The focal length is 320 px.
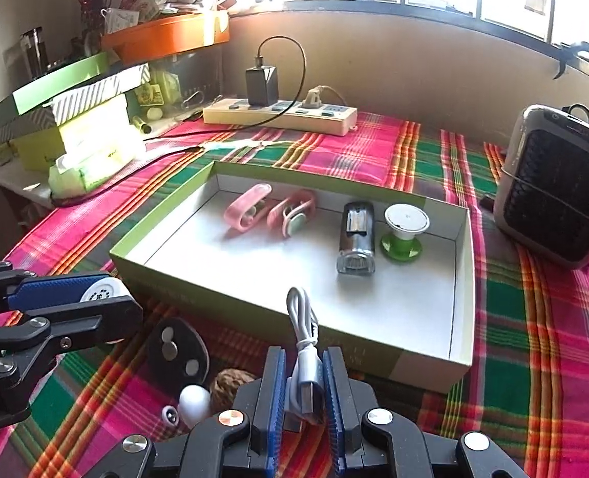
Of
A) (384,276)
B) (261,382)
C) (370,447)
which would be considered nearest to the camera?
(370,447)

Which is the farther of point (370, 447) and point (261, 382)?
point (261, 382)

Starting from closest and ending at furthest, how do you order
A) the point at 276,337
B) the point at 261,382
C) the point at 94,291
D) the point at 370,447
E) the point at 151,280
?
the point at 370,447
the point at 261,382
the point at 94,291
the point at 276,337
the point at 151,280

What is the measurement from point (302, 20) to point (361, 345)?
63.1 centimetres

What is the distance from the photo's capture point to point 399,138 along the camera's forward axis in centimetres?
43.6

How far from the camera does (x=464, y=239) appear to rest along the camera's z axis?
21.6cm

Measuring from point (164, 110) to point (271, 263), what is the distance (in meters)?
0.515

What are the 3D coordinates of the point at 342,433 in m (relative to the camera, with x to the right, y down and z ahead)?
(0.012, 0.049, 0.068)

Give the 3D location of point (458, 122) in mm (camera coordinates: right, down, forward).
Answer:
(303, -228, 510)

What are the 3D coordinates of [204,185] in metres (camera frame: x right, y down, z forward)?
(-0.086, -0.053, 0.294)

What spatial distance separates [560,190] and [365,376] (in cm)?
22.0

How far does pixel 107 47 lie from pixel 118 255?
61.6 cm

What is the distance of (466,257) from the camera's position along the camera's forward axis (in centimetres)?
20.0

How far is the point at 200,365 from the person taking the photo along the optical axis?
0.155 metres

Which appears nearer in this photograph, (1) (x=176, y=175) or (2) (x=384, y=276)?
(2) (x=384, y=276)

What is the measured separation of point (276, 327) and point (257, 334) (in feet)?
0.067

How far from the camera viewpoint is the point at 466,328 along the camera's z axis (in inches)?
6.09

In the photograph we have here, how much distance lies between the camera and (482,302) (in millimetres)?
199

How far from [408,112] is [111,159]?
0.513 m

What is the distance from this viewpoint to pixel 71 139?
15.56 inches

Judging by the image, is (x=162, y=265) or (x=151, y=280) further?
(x=162, y=265)

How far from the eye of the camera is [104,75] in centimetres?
48.6

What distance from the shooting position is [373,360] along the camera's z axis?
15.1 cm
